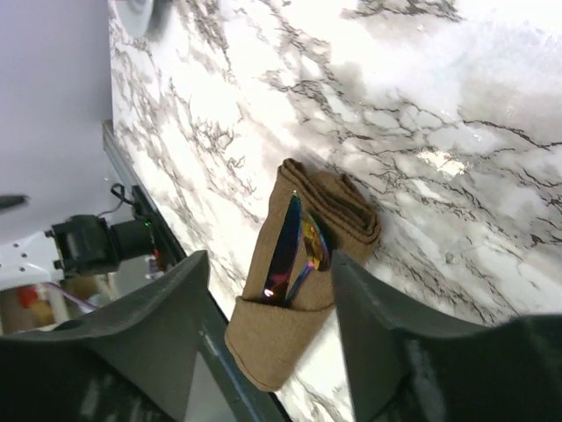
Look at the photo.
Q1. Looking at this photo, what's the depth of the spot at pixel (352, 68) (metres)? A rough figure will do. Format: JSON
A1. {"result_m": 0.21}

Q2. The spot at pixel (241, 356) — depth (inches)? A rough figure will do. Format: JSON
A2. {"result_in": 14}

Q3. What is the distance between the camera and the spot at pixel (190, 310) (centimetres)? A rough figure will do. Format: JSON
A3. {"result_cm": 13}

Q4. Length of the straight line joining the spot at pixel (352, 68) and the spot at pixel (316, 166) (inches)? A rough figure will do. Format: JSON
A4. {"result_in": 3}

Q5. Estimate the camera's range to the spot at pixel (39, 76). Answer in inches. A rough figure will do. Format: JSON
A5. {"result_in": 23}

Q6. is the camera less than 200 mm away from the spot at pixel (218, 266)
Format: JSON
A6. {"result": false}

